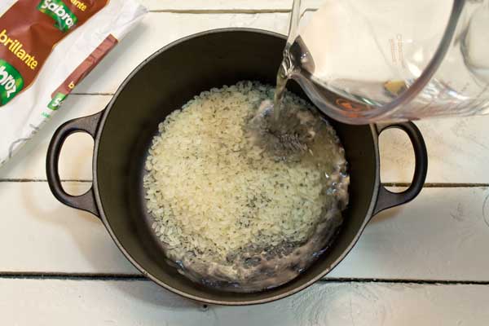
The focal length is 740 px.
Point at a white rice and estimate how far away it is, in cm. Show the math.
Pixel: (226, 181)
Edges: (160, 124), (303, 241)
Size in the image = sqrt((303 - 160)^2 + (241 - 124)^2) = 185 px
Real size ≈ 17.2 cm
Depth = focal length * real size / size in the image = 740 * 17.2 / 185 = 68.8 cm
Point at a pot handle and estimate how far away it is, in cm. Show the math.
Pixel: (55, 159)
Edges: (69, 205), (72, 120)
Size in the image = sqrt((72 - 69)^2 + (205 - 120)^2) = 85 px
Real size ≈ 7.1 cm
Depth = focal length * real size / size in the image = 740 * 7.1 / 85 = 61.8 cm
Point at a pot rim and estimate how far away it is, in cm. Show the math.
Pixel: (165, 284)
Edges: (107, 106), (337, 265)
Size in the image = sqrt((337 - 107)^2 + (265 - 106)^2) = 280 px
Real size ≈ 22.3 cm
Depth = focal length * real size / size in the image = 740 * 22.3 / 280 = 58.9 cm
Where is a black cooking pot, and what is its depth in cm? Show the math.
Pixel: (170, 94)
Edges: (53, 137), (421, 179)
Size in the image = sqrt((421 - 53)^2 + (179 - 137)^2) = 370 px
Real size ≈ 33.4 cm
Depth = focal length * real size / size in the image = 740 * 33.4 / 370 = 66.8 cm
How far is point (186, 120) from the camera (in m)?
0.714
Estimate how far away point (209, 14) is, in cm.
73.6
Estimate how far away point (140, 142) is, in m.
0.708
